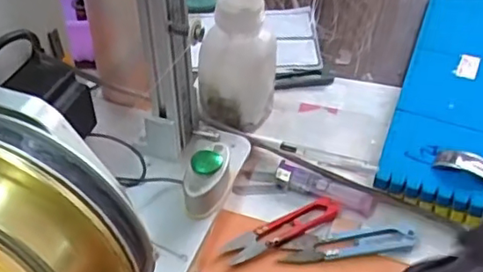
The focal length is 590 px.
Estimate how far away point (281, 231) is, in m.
0.44
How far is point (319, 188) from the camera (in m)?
0.46
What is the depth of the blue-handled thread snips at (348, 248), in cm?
42.9
